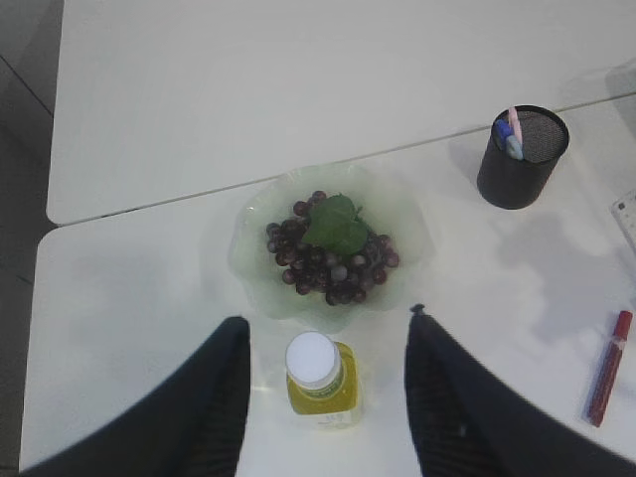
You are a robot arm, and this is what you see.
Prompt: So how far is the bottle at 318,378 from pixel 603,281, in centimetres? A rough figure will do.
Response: 40 centimetres.

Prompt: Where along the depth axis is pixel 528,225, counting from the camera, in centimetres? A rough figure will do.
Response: 62 centimetres.

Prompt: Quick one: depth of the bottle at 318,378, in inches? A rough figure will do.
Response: 14 inches.

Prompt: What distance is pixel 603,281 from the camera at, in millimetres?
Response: 570 millimetres.

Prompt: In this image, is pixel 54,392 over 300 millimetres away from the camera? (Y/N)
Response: Y.

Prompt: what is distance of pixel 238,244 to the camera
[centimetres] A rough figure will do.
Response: 61 centimetres.

